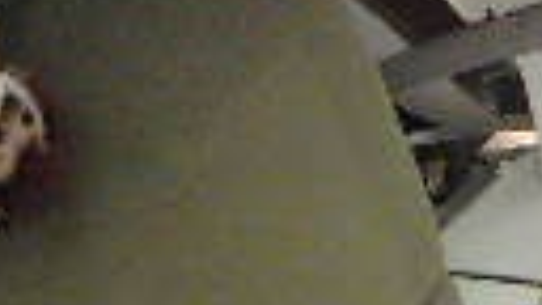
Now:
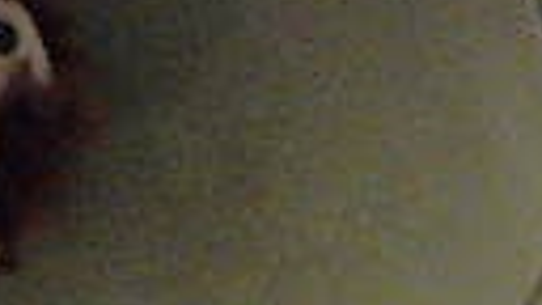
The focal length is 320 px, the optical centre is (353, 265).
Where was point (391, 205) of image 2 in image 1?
[240, 250]
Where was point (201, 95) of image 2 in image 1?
[122, 164]
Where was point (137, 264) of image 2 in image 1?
[66, 255]
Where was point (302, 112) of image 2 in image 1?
[181, 182]
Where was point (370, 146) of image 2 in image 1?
[226, 208]
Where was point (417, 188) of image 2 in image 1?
[262, 241]
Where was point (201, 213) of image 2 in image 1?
[109, 233]
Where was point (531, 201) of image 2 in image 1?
[380, 265]
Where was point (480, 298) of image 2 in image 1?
out of view
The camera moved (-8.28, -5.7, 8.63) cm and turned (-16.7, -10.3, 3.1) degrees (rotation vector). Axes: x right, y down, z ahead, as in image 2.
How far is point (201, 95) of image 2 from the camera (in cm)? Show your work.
Match in image 1: (122, 164)
Lens distortion: too large to triangulate
Depth by eye ≈ 13.0 cm
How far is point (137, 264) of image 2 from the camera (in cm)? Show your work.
Match in image 1: (66, 255)
Lens distortion: too large to triangulate
Depth by eye ≈ 13.4 cm
